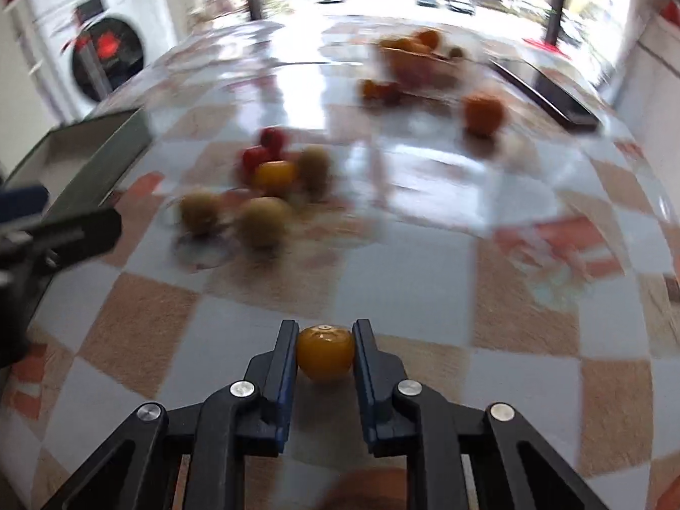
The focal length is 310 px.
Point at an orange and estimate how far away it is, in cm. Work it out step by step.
Position in the image: (324, 346)
Edge pixels: (325, 324), (325, 381)
Span in pixels = 381 - 324 = 57 px
Real span ≈ 2.1 cm
Depth = focal length * real span / span in pixels = 310 * 2.1 / 57 = 11.4 cm
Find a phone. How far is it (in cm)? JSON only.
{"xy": [553, 98], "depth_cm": 24.2}
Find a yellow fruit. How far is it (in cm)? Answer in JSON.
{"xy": [201, 205], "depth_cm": 16.1}
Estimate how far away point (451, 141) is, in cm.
20.8
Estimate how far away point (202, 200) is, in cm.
16.2
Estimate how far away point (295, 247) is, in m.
0.163
